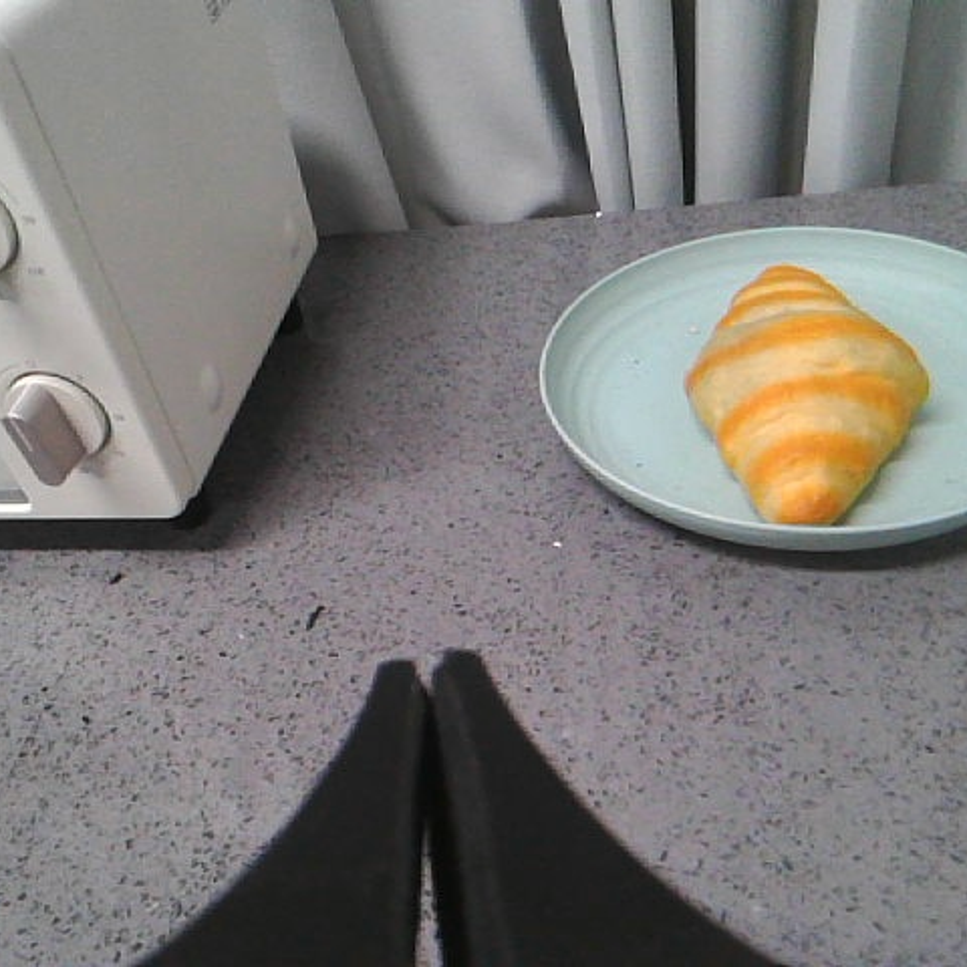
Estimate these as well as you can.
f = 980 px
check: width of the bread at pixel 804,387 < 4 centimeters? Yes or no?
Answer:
no
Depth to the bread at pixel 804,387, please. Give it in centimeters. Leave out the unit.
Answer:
34.5
